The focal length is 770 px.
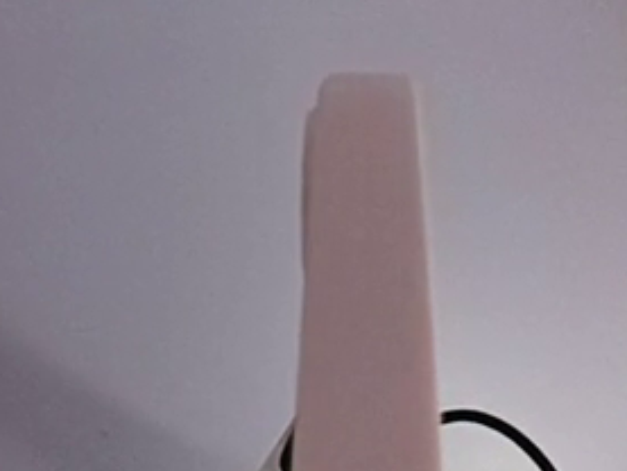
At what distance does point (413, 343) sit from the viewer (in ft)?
0.24

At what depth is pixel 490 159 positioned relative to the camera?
863mm

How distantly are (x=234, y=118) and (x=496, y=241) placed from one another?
1.064 ft

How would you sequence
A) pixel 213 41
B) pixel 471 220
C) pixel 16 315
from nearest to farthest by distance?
pixel 16 315 → pixel 213 41 → pixel 471 220

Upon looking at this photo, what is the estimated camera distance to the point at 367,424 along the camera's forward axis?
0.07 m

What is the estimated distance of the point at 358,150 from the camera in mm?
86

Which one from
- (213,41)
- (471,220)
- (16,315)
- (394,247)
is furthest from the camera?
(471,220)

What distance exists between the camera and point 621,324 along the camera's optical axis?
89.8 centimetres

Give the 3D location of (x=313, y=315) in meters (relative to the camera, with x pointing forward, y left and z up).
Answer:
(0.076, 0.000, -0.008)

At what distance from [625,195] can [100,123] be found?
62.7cm

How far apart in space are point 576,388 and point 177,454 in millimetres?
465

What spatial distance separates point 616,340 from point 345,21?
1.656 ft

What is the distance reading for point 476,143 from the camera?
0.86 meters

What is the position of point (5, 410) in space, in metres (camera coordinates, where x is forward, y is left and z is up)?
(0.727, 0.309, -0.181)

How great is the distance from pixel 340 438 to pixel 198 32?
0.77m

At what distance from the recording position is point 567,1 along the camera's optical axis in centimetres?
89.6

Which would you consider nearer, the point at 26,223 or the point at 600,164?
the point at 26,223

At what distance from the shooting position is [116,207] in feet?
2.51

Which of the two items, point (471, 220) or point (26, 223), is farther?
point (471, 220)

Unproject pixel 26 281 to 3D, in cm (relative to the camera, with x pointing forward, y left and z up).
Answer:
(73.9, 28.7, -5.1)

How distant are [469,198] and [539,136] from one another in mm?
120

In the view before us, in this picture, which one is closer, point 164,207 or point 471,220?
point 164,207

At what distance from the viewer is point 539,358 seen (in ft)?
2.85
